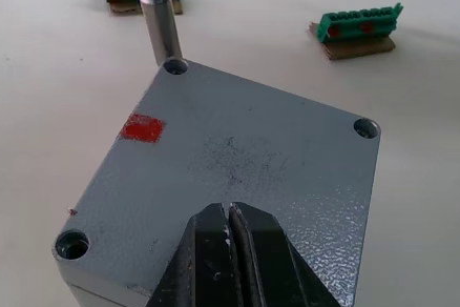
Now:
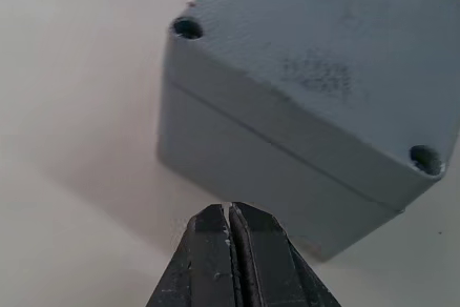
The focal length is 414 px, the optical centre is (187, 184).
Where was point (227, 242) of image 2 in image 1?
on the gripper
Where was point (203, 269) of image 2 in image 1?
on the gripper
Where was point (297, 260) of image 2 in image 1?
on the gripper
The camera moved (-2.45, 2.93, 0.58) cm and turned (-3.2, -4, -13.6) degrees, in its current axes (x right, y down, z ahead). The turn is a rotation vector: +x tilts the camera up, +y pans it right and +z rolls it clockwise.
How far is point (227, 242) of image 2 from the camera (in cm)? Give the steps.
Same point in image 1: it moves with the camera, so can't triangulate
Depth by eye ≈ 7.3 cm
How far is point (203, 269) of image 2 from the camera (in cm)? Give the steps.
Same point in image 1: it moves with the camera, so can't triangulate
Depth by eye ≈ 6.7 cm
